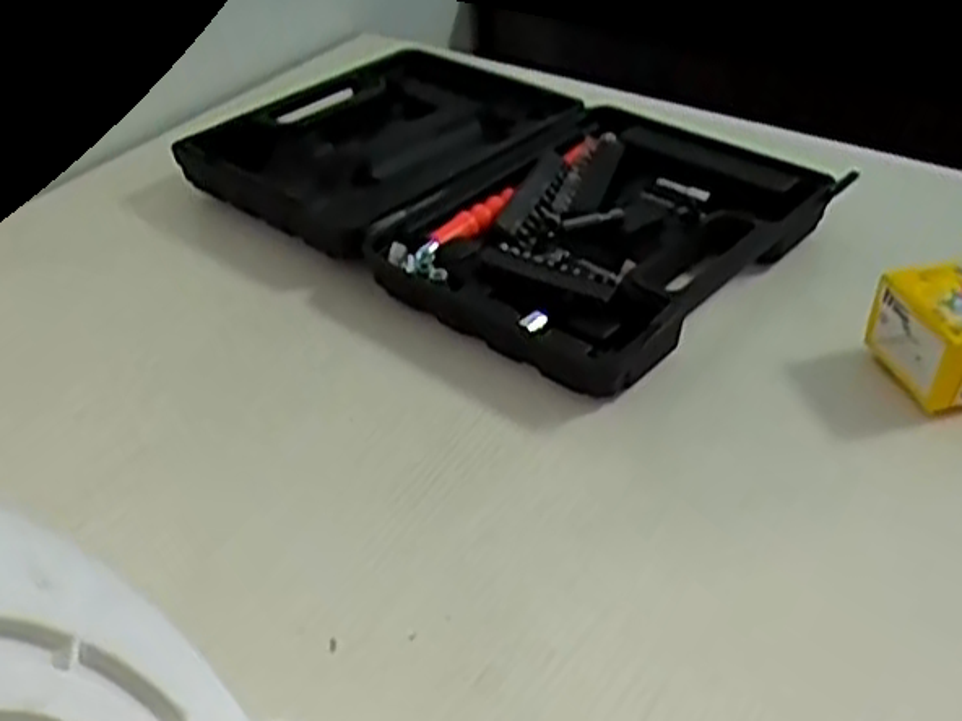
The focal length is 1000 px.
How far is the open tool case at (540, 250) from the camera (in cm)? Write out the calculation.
Opposite edges: (171, 147), (853, 177)
Actual span ≈ 40.4 cm
Apparent span = √((853 - 171)² + (177 - 147)²) = 683 px
Distance = focal length × actual span / apparent span = 1000 × 40.4 / 683 = 59.2 cm
